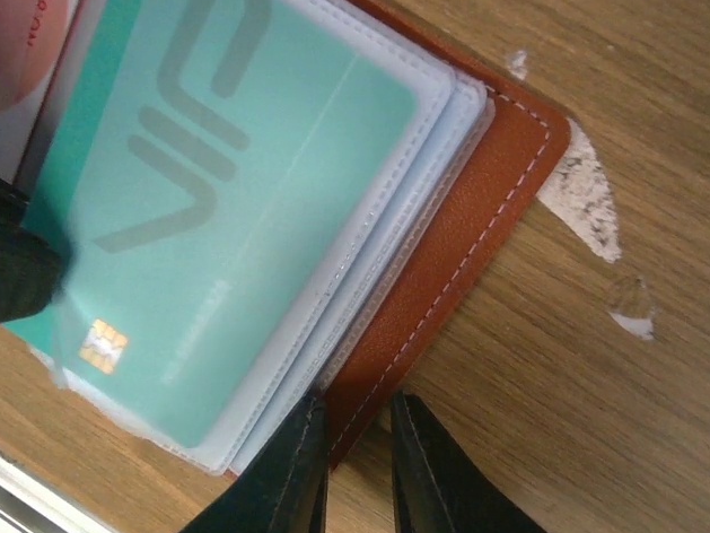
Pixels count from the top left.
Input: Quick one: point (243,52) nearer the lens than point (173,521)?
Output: yes
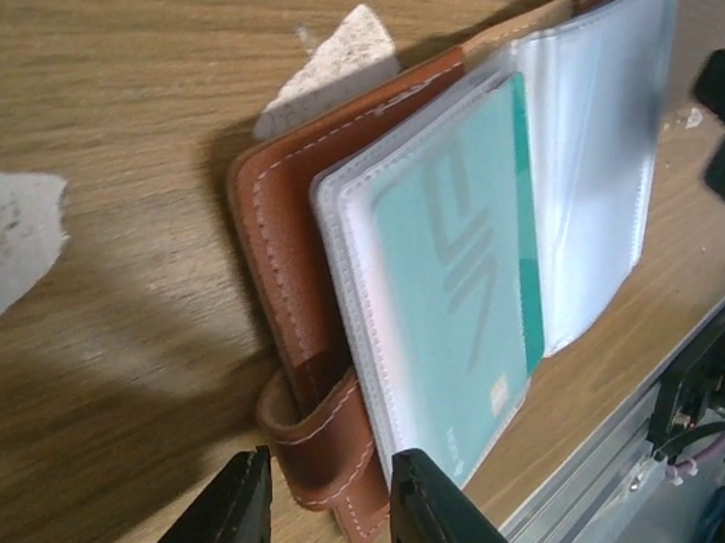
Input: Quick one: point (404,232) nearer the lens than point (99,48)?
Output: no
